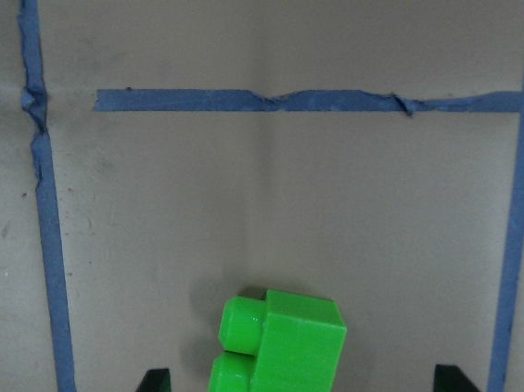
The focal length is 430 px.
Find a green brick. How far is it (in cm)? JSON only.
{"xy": [281, 340], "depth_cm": 19.9}
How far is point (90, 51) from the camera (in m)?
0.199
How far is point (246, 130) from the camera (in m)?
0.208
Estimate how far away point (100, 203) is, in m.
0.215
